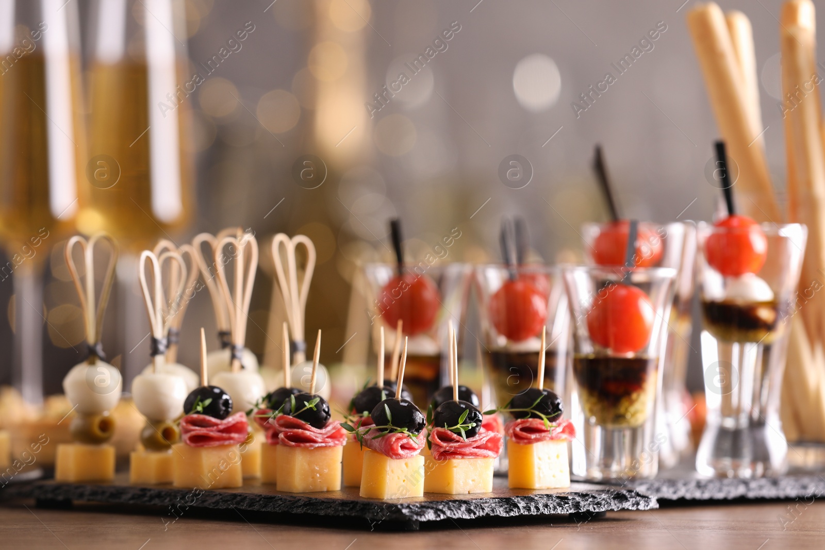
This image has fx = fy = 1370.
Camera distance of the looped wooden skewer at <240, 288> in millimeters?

around 530 mm

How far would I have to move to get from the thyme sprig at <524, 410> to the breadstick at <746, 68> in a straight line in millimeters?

around 208 mm

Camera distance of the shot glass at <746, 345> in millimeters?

around 563 mm

